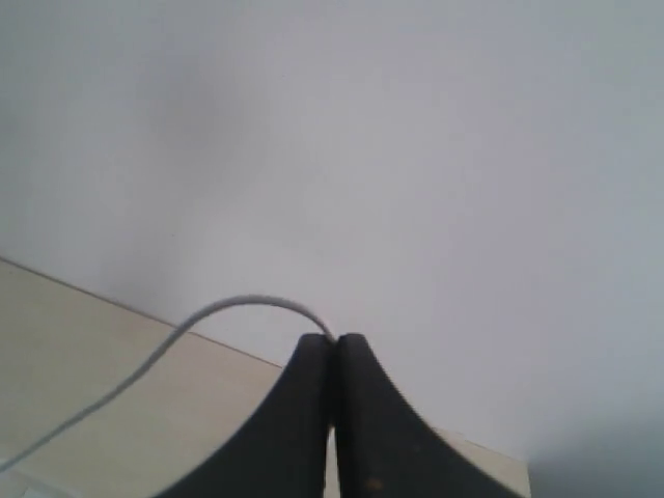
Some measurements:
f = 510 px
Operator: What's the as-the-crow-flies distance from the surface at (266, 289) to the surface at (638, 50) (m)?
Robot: 0.467
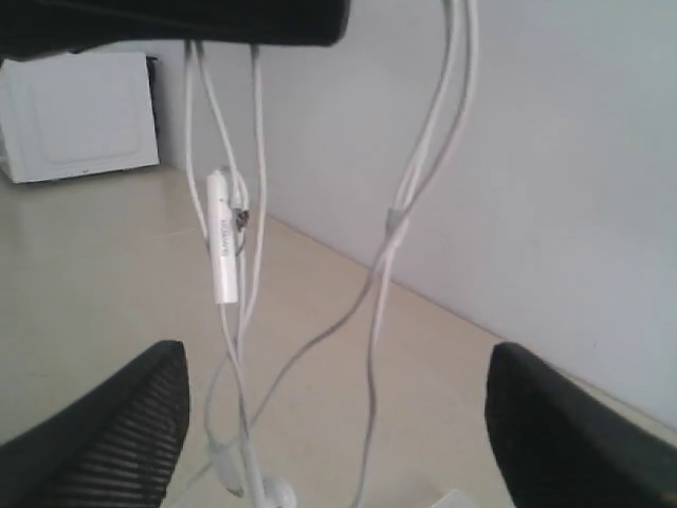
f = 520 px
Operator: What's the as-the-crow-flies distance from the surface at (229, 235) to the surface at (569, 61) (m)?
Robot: 0.439
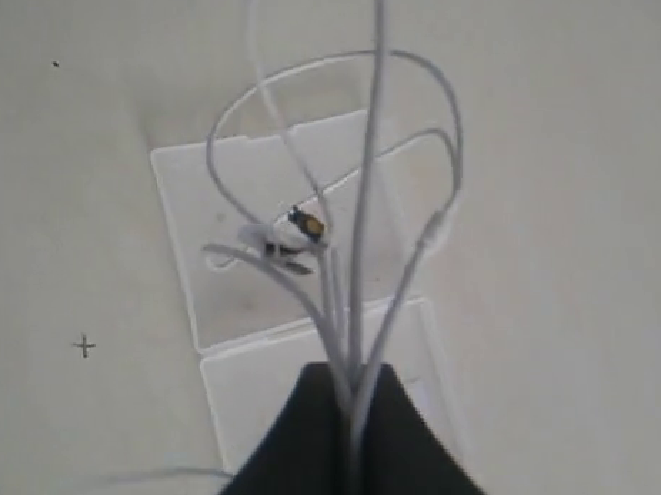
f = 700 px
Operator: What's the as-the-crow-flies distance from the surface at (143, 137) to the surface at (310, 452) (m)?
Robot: 0.270
